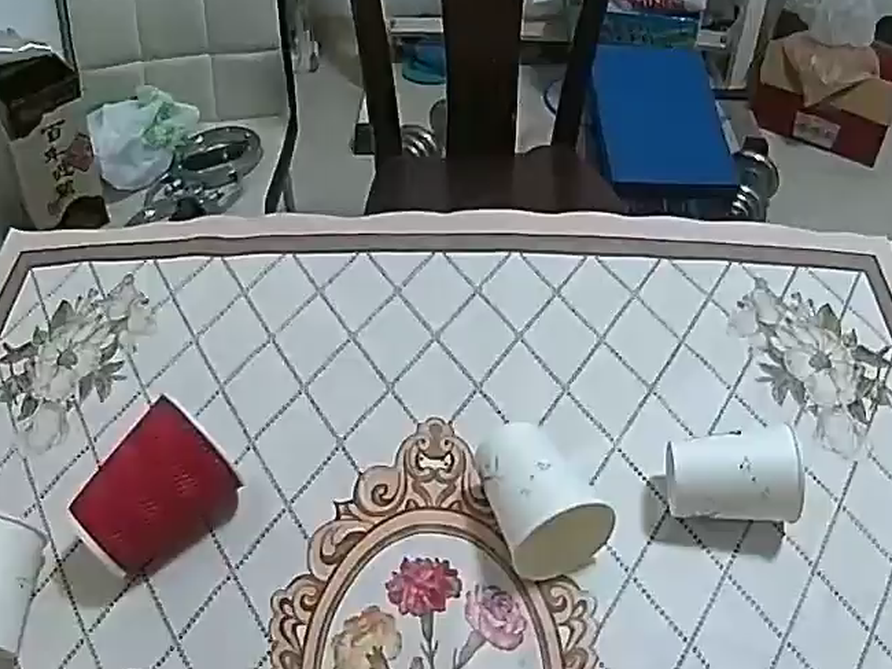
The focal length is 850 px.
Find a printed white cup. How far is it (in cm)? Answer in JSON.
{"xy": [552, 522], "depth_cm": 52.7}
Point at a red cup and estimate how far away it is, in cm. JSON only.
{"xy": [163, 484], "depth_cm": 52.5}
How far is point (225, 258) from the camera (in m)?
0.740
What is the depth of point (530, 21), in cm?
223.5
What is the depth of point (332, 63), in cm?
227.7
